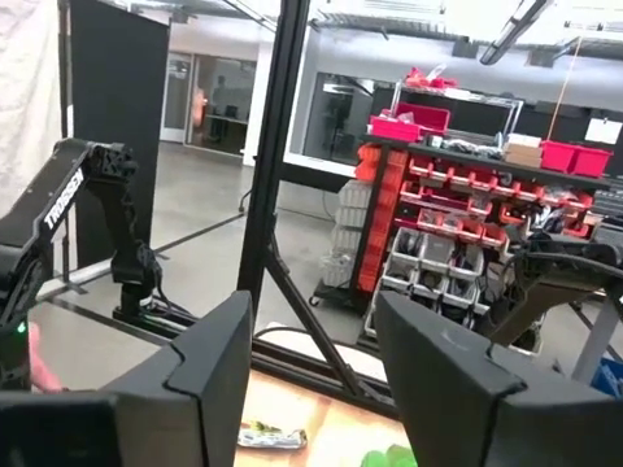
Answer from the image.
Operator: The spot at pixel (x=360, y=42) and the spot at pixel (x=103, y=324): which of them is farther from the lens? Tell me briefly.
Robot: The spot at pixel (x=360, y=42) is the farther one.
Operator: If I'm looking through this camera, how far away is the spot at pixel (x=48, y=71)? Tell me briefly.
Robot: The spot at pixel (x=48, y=71) sits about 213 centimetres away.
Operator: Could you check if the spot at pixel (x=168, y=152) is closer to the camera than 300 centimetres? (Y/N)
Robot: N
